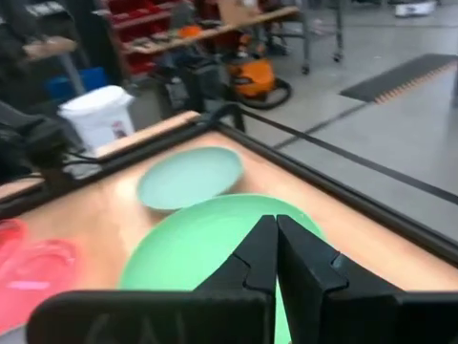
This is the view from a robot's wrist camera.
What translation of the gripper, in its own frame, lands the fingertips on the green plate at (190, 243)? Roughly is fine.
left 0.08m, down 0.18m, forward 0.27m

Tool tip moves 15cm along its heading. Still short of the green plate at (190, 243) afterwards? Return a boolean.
true

